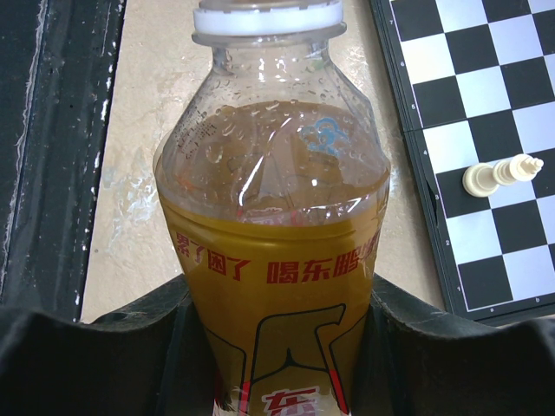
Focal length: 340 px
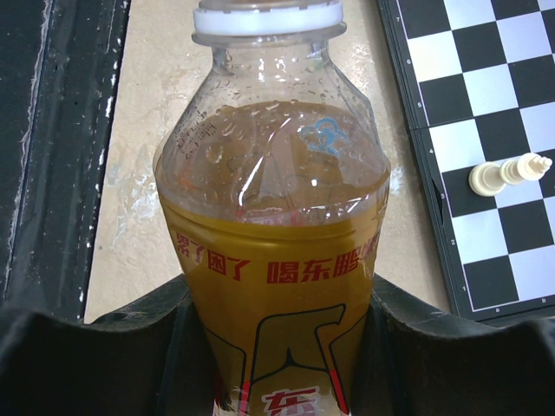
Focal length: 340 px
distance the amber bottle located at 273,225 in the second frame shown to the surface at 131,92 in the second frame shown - 28cm
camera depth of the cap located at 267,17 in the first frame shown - 6cm
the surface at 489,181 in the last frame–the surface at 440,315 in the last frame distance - 20cm
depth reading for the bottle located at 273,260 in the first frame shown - 7cm
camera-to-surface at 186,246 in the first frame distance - 7cm
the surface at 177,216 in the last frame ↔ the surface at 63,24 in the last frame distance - 31cm
